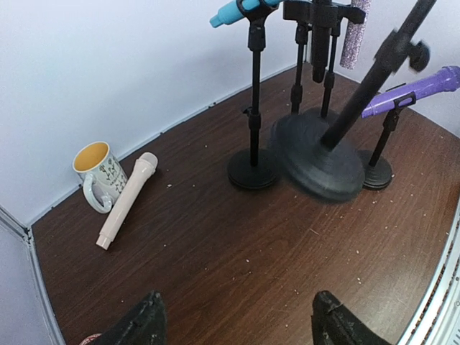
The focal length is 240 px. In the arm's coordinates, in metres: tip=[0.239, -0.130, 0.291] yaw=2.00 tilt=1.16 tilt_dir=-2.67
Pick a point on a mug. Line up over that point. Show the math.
Mug: pixel (99, 170)
Where the gripper would land: (254, 342)
Gap right in the image ≈ -0.279 m
Gap up in the image ≈ 0.260 m
Image right, in the arm's axes = (cos(yaw), sin(yaw)) = (cos(2.00), sin(2.00)) = (-0.416, 0.909)
Image up, in the arm's axes = (-sin(yaw), cos(yaw)) = (-0.909, -0.416)
Move = gap right × image right + gap up × image up = -0.279 × (-0.416, 0.909) + 0.260 × (-0.909, -0.416) = (-0.120, -0.362) m
New position = tip + move = (0.239, -0.130) + (-0.120, -0.362) = (0.119, -0.492) m
Distance to move = √((-0.120)² + (-0.362)²) = 0.381 m
Lined up before moving (within 0.02 m)? 0.381 ≥ 0.02, so no
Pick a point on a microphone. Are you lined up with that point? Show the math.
Microphone: pixel (422, 90)
Where the gripper would land: (254, 342)
Gap right in the image ≈ 0.305 m
Gap up in the image ≈ 0.298 m
Image right, in the arm's axes = (cos(yaw), sin(yaw)) = (cos(2.00), sin(2.00)) = (-0.416, 0.909)
Image up, in the arm's axes = (-sin(yaw), cos(yaw)) = (-0.909, -0.416)
Move = gap right × image right + gap up × image up = 0.305 × (-0.416, 0.909) + 0.298 × (-0.909, -0.416) = (-0.398, 0.153) m
New position = tip + move = (0.239, -0.130) + (-0.398, 0.153) = (-0.159, 0.023) m
Distance to move = √((-0.398)² + 0.153²) = 0.426 m
Lined up (within 0.02 m)? 0.426 ≥ 0.02, so no
